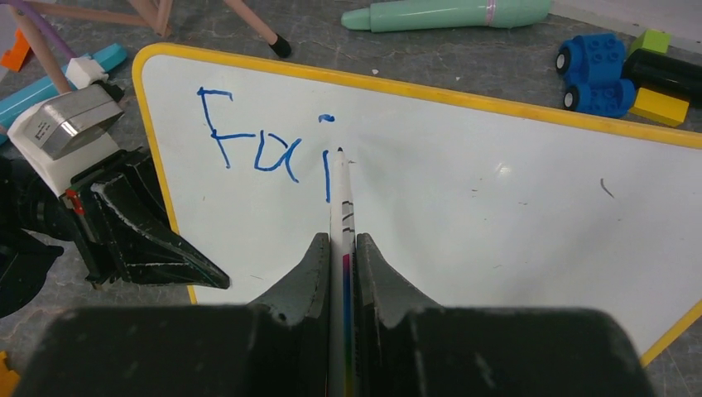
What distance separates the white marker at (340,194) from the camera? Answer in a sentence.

The distance from the camera to the white marker at (340,194) is 15.1 cm.

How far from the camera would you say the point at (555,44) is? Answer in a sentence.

Looking through the camera, the point at (555,44) is about 41.8 cm away.

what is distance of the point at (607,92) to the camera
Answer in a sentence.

The point at (607,92) lies at roughly 37.5 cm from the camera.

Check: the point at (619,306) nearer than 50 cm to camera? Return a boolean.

true

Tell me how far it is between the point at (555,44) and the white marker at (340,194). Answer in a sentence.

The actual distance between the point at (555,44) and the white marker at (340,194) is close to 40.7 cm.

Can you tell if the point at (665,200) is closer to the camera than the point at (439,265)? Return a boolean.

true

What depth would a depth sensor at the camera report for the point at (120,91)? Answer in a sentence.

The point at (120,91) appears at a camera distance of 25.2 cm.

